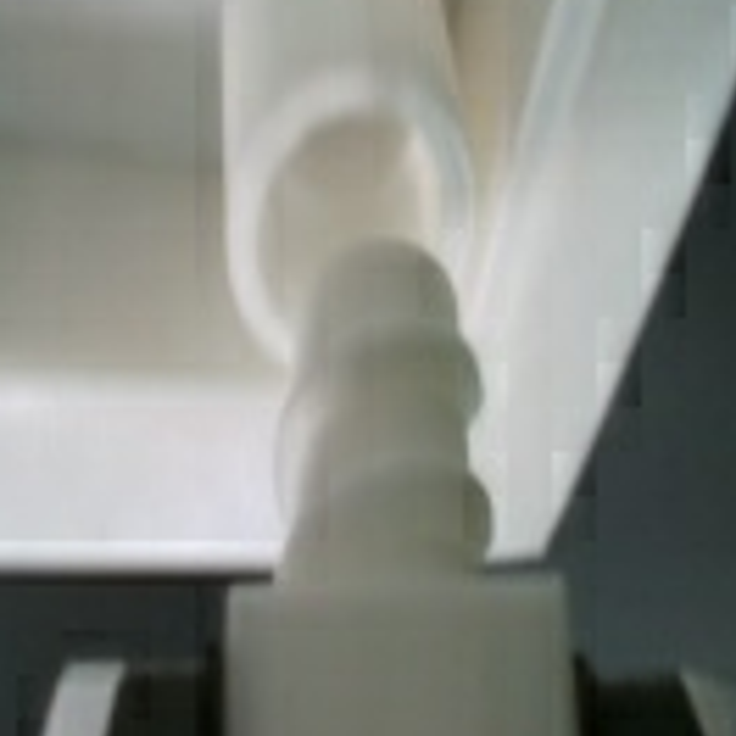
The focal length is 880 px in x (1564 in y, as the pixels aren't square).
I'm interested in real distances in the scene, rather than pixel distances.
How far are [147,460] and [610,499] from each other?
0.117 m

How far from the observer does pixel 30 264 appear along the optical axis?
0.412ft

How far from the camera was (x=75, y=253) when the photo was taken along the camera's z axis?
128 mm

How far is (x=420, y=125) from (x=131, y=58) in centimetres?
4.7

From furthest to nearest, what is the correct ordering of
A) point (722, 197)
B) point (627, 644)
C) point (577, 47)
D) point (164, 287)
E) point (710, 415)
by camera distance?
point (627, 644) > point (710, 415) > point (722, 197) > point (164, 287) > point (577, 47)

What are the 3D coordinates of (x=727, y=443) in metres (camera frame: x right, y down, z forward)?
(0.081, 0.009, 0.204)

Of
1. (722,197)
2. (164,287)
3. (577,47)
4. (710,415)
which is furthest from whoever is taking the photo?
(710,415)

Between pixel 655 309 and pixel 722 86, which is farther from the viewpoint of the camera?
pixel 655 309

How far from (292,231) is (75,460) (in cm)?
3.8

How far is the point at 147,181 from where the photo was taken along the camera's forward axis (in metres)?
0.137

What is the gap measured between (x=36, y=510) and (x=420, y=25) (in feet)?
0.232

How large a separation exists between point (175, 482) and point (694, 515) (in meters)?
0.135

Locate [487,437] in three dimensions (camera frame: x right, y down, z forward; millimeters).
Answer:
(19, 6, 140)

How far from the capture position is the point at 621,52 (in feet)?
0.351

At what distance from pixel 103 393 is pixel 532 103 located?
6.3 cm

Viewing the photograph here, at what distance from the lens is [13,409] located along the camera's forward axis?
121 millimetres

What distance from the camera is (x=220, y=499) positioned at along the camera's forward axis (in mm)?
138

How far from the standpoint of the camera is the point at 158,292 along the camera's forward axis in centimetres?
12.9

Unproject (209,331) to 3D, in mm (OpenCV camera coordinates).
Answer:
(-24, -3, 129)

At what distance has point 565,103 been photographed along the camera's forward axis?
0.109 metres

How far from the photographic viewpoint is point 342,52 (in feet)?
0.352

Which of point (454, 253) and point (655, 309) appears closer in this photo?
point (454, 253)

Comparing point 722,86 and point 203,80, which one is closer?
point 722,86
